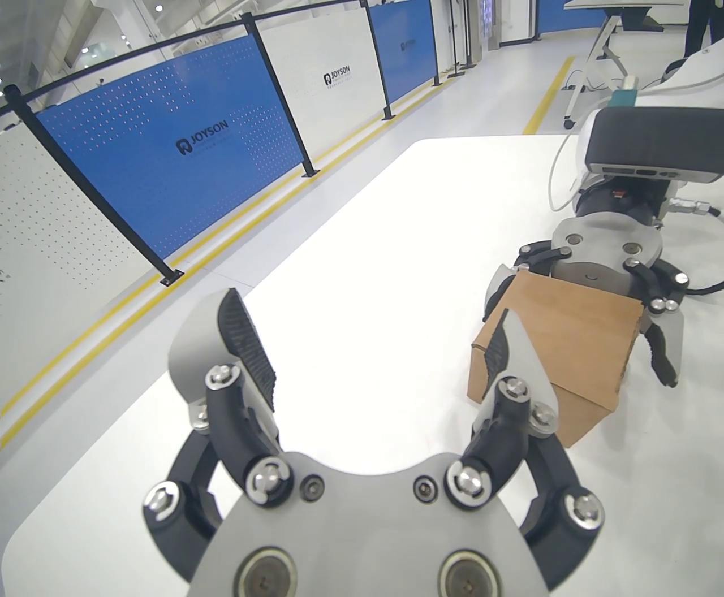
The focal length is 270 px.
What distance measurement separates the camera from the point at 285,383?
11.34 inches

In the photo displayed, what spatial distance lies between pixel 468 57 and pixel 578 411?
17.875 ft

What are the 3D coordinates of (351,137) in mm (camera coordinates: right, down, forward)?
(-179, -1650, 2722)

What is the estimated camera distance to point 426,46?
10.433 feet

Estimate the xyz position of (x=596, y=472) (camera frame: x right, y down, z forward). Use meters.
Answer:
(0.157, 0.121, 0.174)

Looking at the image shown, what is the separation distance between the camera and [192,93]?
1.559m

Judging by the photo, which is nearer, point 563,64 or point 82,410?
point 82,410

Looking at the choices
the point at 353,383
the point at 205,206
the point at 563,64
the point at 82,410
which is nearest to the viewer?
the point at 353,383

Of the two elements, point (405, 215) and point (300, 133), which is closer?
point (405, 215)

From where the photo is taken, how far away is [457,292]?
0.314 metres

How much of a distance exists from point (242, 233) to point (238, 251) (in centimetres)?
22.0

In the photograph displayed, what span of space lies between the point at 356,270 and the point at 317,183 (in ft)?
6.989

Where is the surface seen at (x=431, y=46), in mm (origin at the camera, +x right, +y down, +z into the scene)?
(789, -3213, 3262)

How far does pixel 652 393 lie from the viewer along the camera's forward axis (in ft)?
0.639

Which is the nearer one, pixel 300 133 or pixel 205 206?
pixel 205 206

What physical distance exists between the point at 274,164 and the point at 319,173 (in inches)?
16.20

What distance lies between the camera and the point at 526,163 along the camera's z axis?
1.535 ft

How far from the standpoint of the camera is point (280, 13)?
1859mm

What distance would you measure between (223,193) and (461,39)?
13.973 feet

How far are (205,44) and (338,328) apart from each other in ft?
7.522

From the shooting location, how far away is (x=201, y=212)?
1.810 m

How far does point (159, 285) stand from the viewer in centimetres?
172.8

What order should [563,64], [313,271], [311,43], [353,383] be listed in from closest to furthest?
[353,383] < [313,271] < [311,43] < [563,64]
